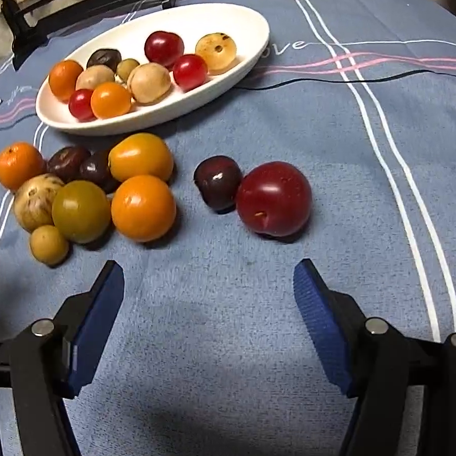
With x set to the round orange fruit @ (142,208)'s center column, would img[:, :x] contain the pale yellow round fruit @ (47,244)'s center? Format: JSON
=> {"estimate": "yes"}
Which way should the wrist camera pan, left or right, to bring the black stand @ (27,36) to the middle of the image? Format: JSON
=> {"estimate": "left"}
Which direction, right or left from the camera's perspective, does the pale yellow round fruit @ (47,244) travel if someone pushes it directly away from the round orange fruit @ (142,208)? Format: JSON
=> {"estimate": "left"}
